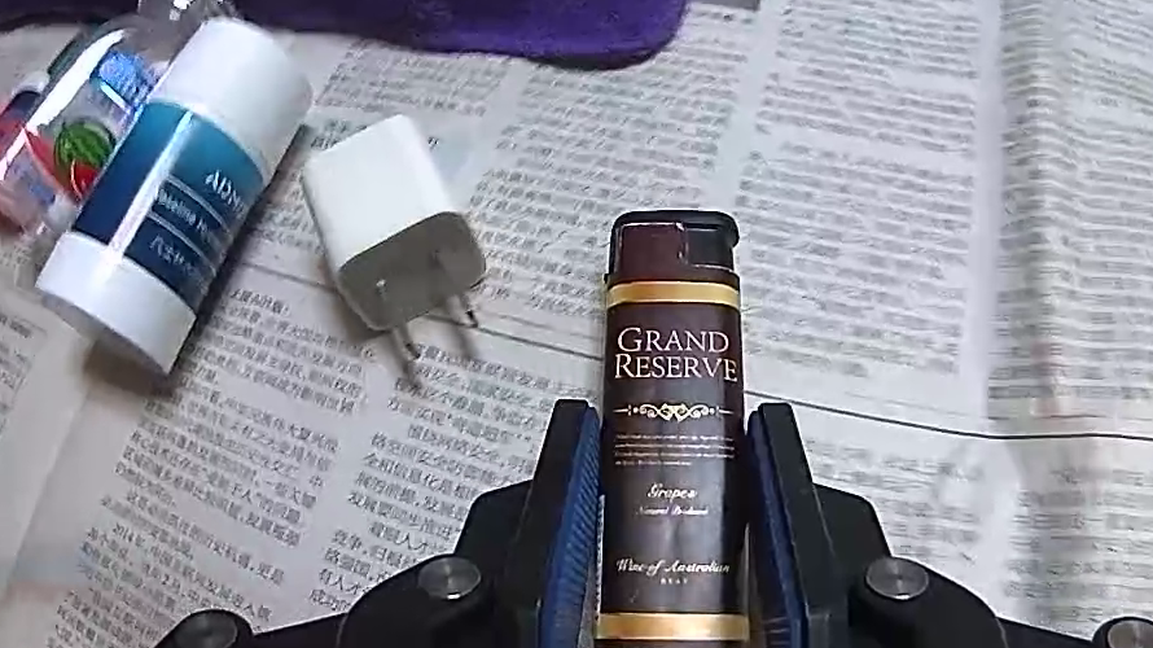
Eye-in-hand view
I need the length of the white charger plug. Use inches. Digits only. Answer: 1.5
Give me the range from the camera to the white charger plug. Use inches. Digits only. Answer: 5.4
